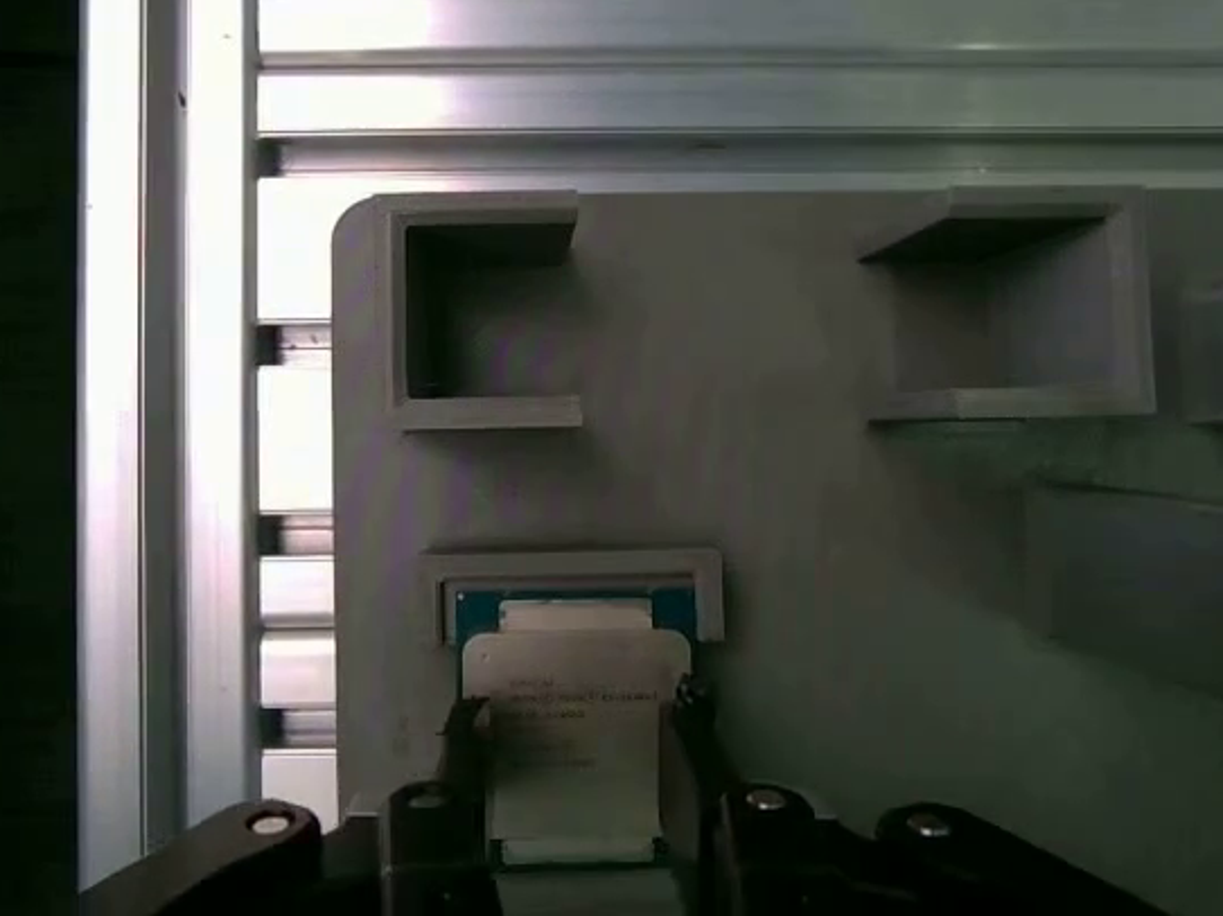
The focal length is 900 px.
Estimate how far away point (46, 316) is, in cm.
101.7
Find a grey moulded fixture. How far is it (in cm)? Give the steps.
Position in the image: (1018, 285)
Opposite edges: (889, 306), (1146, 298)
Span in pixels = √((1146 - 889)² + (306 - 298)²) = 257 px
Real span ≈ 4.7 cm
Distance from the camera = focal length · real span / span in pixels = 900 · 4.7 / 257 = 16.5 cm
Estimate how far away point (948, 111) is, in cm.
19.2
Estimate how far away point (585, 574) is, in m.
0.169
